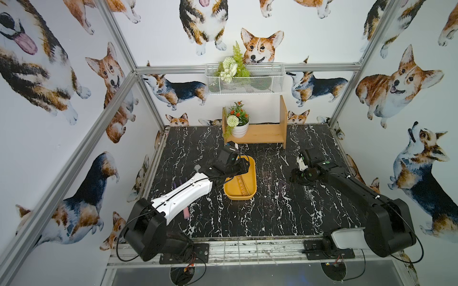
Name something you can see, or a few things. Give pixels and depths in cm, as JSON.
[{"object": "potted flower plant", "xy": [237, 120], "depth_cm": 95.4}, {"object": "green fern white flowers", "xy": [230, 68], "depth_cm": 81.0}, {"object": "white wire basket", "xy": [222, 78], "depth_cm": 84.8}]
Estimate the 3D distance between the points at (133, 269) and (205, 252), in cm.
30.3
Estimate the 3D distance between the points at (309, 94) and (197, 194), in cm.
91.9
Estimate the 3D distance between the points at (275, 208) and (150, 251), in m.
0.597
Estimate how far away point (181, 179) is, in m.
0.980
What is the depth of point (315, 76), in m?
1.020
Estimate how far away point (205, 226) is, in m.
0.830
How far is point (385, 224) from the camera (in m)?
0.426
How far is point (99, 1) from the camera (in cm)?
70.2
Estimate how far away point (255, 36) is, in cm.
85.0
